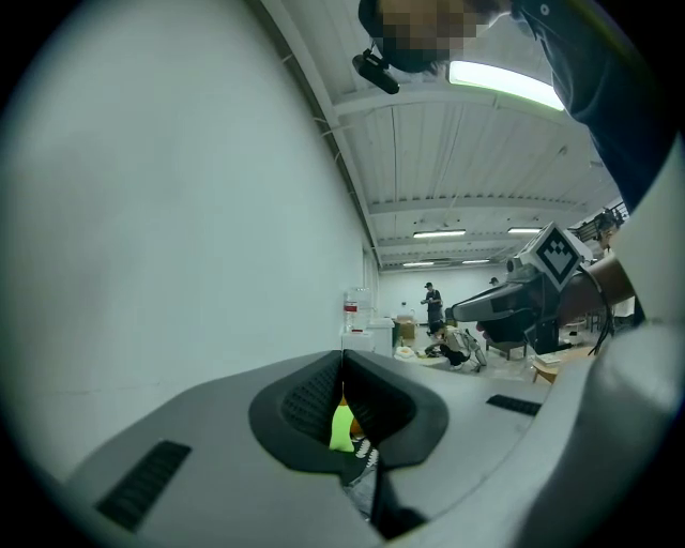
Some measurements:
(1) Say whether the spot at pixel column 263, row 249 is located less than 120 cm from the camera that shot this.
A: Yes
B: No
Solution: A
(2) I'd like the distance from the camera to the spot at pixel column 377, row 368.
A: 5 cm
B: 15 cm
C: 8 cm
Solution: C
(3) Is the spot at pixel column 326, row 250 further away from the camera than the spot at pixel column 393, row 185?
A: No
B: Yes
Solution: A
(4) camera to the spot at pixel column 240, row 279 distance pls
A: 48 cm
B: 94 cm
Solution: A
